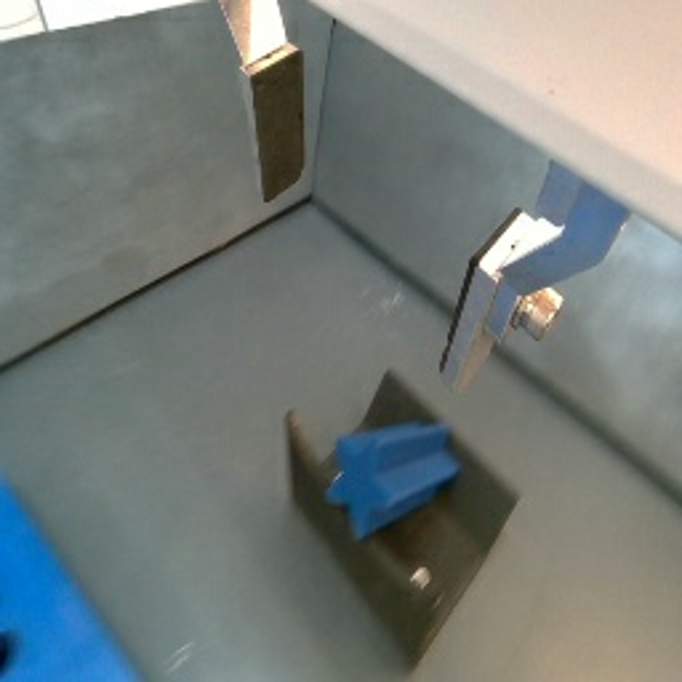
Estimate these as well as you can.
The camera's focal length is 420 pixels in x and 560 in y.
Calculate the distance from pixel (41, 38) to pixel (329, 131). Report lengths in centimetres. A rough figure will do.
32 cm
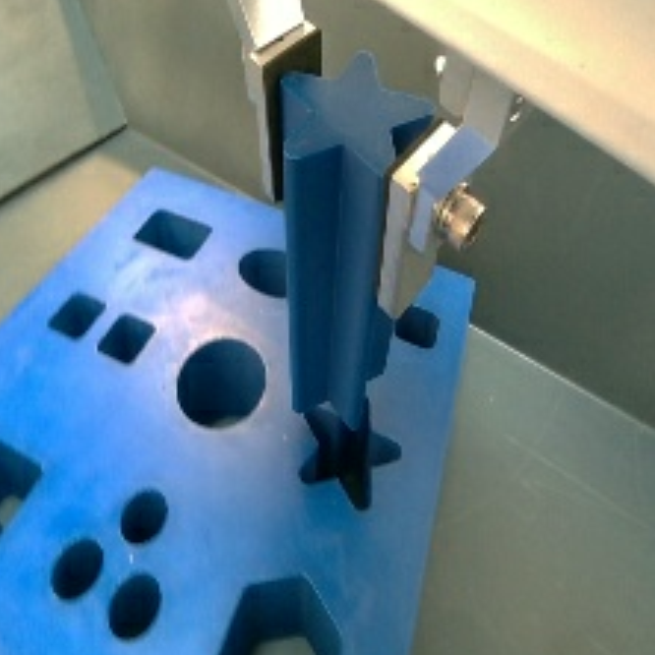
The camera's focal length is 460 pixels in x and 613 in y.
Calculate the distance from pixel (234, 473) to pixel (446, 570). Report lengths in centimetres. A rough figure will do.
11 cm
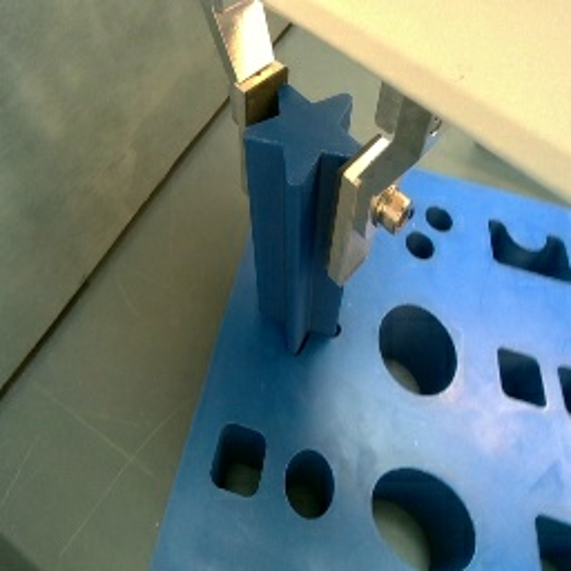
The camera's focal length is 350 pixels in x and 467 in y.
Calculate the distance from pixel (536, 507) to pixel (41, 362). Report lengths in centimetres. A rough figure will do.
29 cm
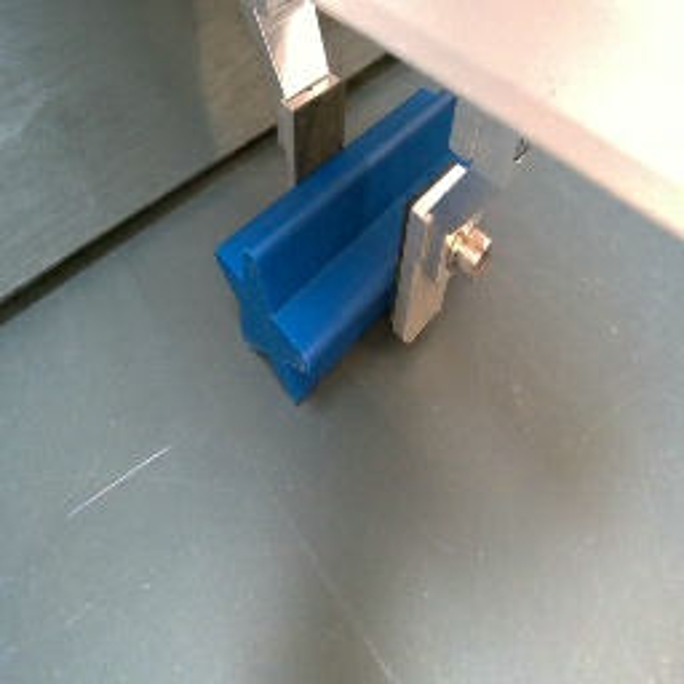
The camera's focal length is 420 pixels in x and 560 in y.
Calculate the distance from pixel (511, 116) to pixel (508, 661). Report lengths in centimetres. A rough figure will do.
10 cm
